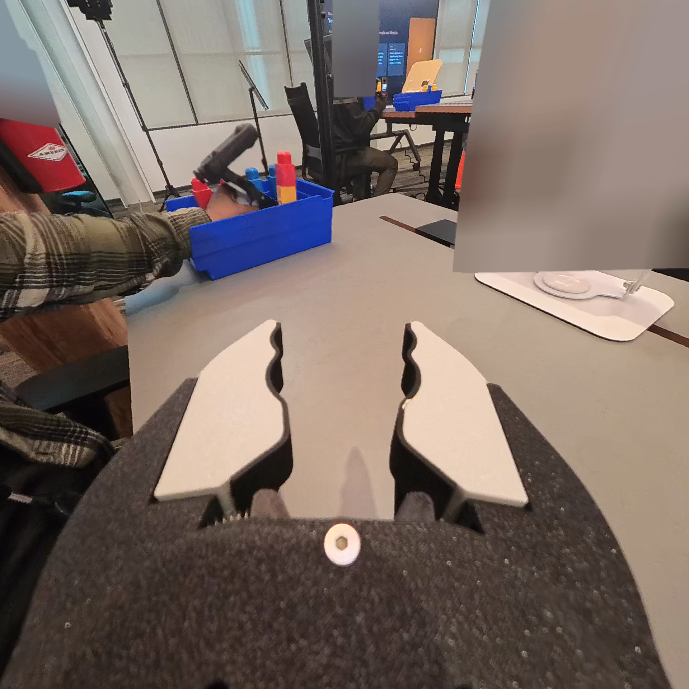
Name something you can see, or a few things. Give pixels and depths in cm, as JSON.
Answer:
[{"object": "seated person", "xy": [357, 149], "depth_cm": 229.5}, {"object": "plaid sleeve", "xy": [93, 246], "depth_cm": 38.6}, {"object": "grey table", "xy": [373, 279], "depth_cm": 50.5}, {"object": "round disc", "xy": [566, 284], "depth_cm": 43.8}, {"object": "bin", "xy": [261, 231], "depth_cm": 52.7}, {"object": "red-and-yellow tower", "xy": [285, 182], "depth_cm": 57.1}]

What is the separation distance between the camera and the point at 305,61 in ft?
14.207

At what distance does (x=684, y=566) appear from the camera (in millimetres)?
193

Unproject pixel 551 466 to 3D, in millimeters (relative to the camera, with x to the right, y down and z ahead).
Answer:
(48, 28, 67)

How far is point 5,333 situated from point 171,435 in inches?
34.02

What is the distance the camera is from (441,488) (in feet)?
0.211

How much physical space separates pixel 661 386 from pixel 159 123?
5.448m

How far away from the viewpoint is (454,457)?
2.69 inches

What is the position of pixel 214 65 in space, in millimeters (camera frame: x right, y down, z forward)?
(-1735, -3736, 3866)

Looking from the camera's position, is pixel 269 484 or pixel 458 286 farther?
pixel 458 286

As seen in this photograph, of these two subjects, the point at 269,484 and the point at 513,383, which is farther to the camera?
the point at 513,383

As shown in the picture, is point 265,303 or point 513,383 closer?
point 513,383

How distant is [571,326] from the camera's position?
0.382 m

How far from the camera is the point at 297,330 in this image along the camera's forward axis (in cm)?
41.1

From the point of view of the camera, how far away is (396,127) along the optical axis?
4338 millimetres

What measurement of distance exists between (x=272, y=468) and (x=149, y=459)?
28 mm

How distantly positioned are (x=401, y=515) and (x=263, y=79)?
5.802 m

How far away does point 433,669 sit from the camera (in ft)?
0.123
